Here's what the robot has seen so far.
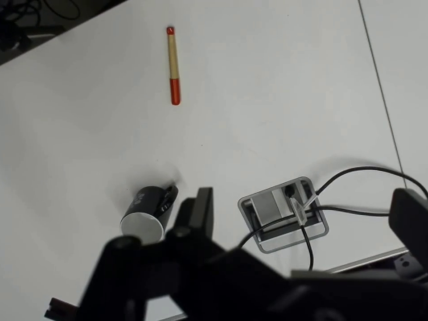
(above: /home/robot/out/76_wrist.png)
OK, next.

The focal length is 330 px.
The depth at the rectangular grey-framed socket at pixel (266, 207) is 28 in.
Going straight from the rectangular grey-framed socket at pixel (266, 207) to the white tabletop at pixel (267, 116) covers 8 in.
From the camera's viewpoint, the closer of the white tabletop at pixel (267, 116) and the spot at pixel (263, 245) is the white tabletop at pixel (267, 116).
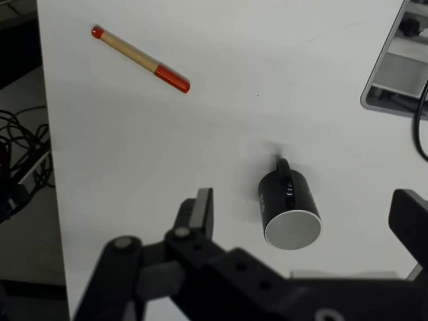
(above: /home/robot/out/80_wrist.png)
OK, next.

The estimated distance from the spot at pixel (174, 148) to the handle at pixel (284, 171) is 7 in.
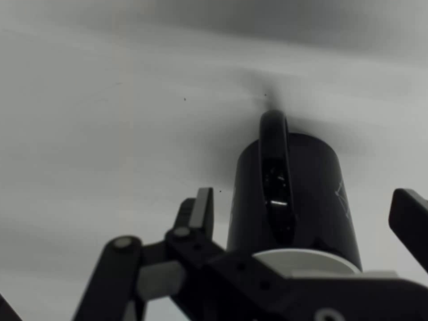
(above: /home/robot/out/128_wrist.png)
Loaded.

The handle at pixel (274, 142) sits 7 in from the camera.
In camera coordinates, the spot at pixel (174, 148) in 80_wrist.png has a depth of 20 in.
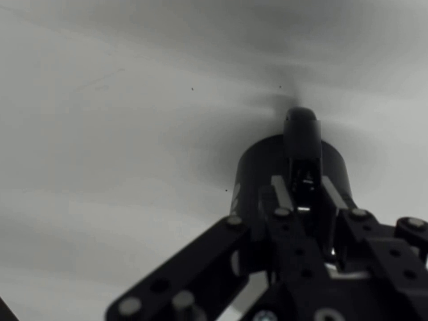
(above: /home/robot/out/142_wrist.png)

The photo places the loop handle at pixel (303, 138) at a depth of 7 in.
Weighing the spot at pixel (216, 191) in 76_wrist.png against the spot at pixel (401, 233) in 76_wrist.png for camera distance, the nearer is the spot at pixel (401, 233) in 76_wrist.png.
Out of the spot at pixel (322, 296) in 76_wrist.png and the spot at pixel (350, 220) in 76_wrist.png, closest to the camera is the spot at pixel (322, 296) in 76_wrist.png.
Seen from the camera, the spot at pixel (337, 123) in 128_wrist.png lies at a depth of 9 in.
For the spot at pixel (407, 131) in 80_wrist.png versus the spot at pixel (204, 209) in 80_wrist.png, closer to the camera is the spot at pixel (204, 209) in 80_wrist.png.
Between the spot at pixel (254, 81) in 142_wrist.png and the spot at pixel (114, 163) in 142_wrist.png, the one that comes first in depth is the spot at pixel (254, 81) in 142_wrist.png.
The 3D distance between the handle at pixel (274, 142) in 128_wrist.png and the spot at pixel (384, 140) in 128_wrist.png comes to 4 in.
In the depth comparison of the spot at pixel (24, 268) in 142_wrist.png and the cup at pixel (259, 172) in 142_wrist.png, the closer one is the cup at pixel (259, 172) in 142_wrist.png.
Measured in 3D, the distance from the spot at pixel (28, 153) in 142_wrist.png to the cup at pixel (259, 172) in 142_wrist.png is 8 in.
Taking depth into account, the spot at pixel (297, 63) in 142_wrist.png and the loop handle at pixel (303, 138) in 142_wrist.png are 2 in apart.
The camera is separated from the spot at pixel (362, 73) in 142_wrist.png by 8 in.
